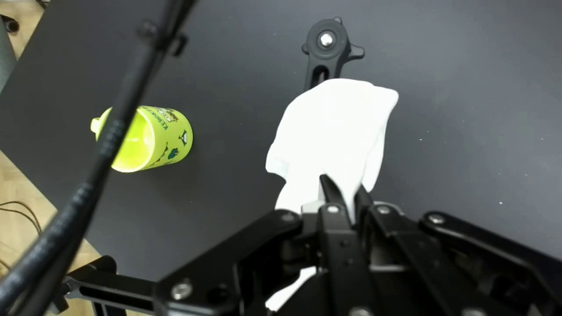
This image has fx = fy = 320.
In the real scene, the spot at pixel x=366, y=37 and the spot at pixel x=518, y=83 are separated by 7.3 inches, point to point.
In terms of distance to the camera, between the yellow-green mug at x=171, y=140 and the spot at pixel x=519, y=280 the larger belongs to the yellow-green mug at x=171, y=140.
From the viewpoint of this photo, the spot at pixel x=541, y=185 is 15.0 inches away.
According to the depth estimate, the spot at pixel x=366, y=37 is 16.2 inches from the camera.
